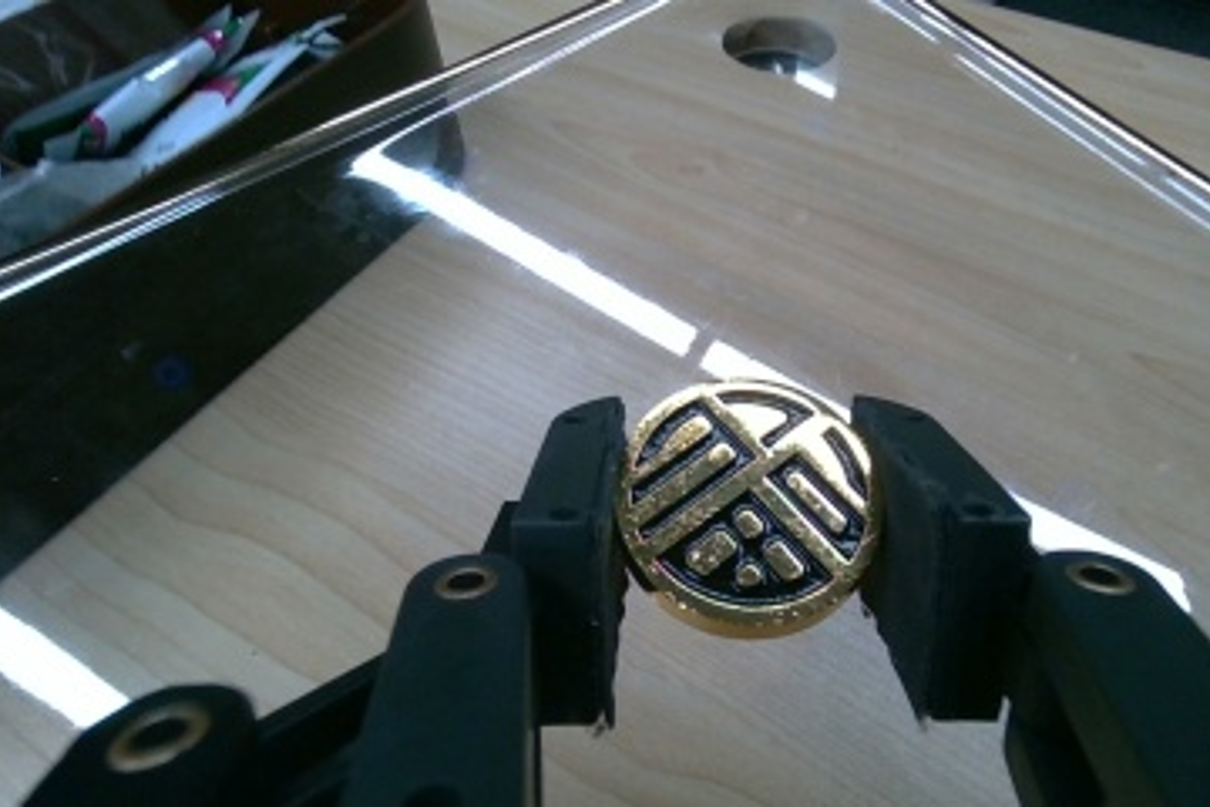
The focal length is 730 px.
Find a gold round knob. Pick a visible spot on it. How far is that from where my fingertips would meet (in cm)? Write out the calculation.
Where the fingertips would meet: pixel (732, 445), depth: about 11.2 cm
Gold round knob: pixel (747, 512), depth: about 8.8 cm
Ahead = object depth - fingertip depth = 8.8 - 11.2 = -2.4 cm
Right of the fingertips: about 0.0 cm
Down from the fingertips: about 0.7 cm
Straight-line distance = sqrt(ahead^2 + right^2 + down^2) = sqrt((-2.4)^2 + 0.0^2 + 0.7^2) = 2.5 cm
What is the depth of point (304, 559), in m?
0.18
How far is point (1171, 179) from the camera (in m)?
0.26
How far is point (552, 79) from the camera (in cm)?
30.7
